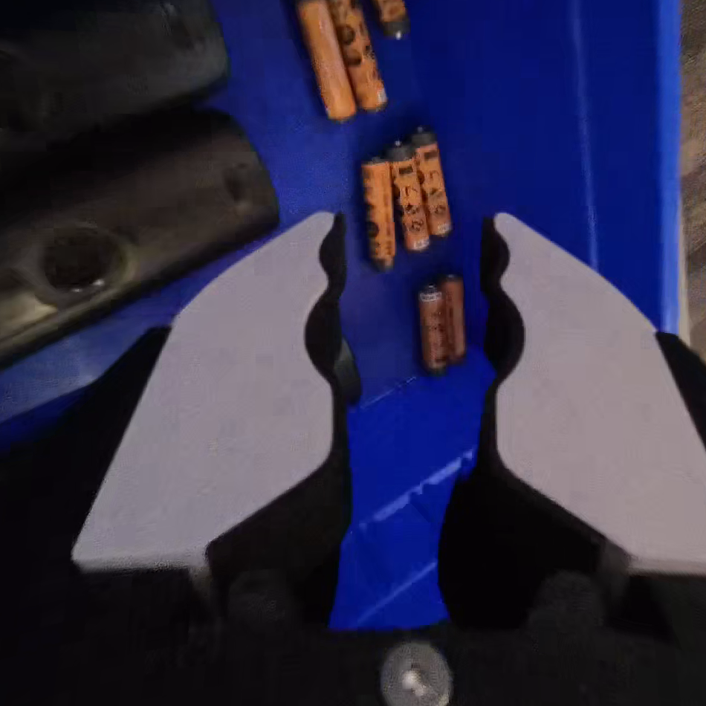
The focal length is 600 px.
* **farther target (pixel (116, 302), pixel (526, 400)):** pixel (116, 302)
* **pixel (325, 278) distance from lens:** 4 inches
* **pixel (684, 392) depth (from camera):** 3 inches
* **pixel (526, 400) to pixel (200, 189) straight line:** 5 inches
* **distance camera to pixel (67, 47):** 6 inches
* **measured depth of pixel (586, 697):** 2 inches
